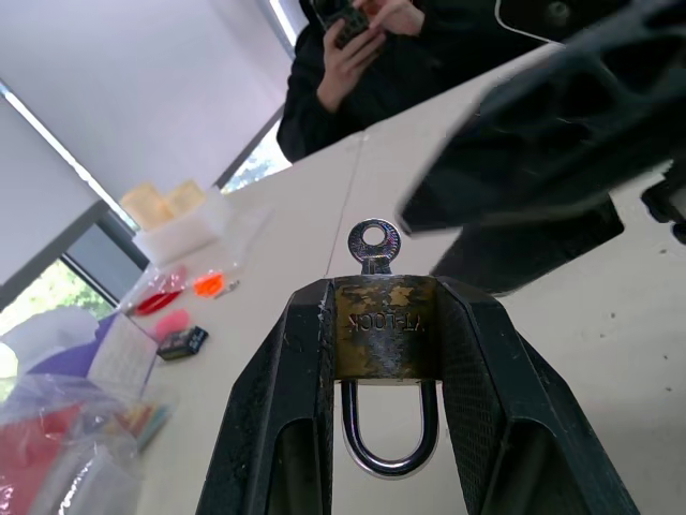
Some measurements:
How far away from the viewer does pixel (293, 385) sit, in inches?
~2.5 in
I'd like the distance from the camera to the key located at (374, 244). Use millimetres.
~110 mm
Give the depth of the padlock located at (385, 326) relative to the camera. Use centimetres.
~9.4 cm
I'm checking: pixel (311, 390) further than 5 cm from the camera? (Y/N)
Y
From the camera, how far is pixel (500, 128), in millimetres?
~86 mm
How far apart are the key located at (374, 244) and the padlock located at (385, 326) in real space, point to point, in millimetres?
~25 mm
